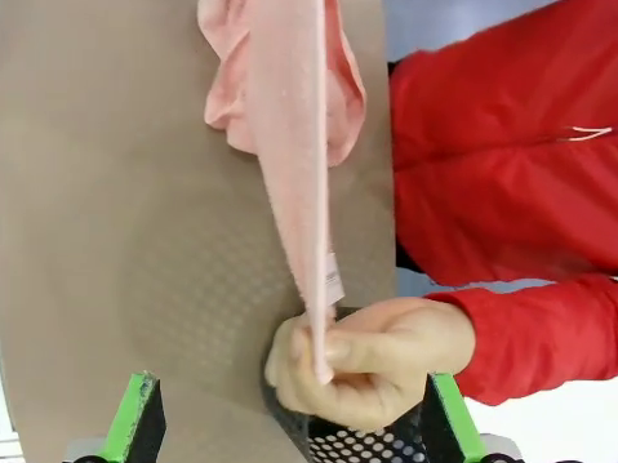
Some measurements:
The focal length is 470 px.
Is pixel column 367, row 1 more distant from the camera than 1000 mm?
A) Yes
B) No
B) No
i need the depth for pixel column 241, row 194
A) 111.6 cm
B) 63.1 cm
B) 63.1 cm
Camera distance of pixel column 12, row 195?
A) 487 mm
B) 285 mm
A) 487 mm
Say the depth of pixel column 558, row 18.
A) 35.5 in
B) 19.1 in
B) 19.1 in
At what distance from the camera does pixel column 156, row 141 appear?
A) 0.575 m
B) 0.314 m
A) 0.575 m
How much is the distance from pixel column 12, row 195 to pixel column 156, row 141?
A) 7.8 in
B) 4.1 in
A) 7.8 in
